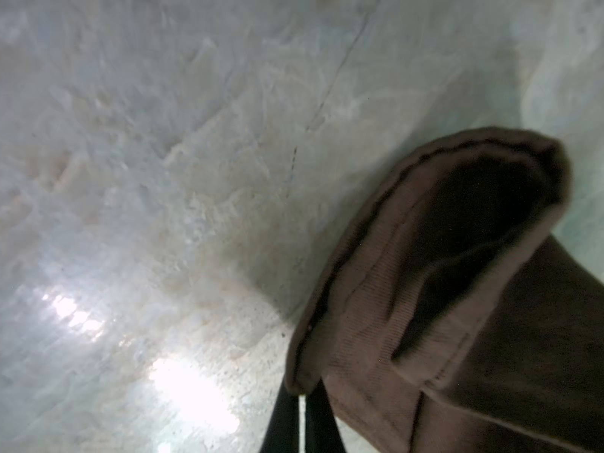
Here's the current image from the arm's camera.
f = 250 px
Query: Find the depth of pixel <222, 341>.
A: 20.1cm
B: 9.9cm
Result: B
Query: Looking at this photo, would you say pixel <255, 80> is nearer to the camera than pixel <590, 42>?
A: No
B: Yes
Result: B
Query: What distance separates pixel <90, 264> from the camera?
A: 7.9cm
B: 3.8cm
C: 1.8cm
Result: A
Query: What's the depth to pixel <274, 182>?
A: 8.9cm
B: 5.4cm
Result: A
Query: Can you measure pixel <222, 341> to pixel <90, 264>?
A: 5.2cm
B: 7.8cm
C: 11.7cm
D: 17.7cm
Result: A
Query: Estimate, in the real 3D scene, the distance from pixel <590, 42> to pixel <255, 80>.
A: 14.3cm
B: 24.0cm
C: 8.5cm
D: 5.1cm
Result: A
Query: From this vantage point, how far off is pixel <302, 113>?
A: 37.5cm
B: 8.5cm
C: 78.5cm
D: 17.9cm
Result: B
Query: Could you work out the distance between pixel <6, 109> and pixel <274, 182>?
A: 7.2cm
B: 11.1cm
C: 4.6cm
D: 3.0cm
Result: A
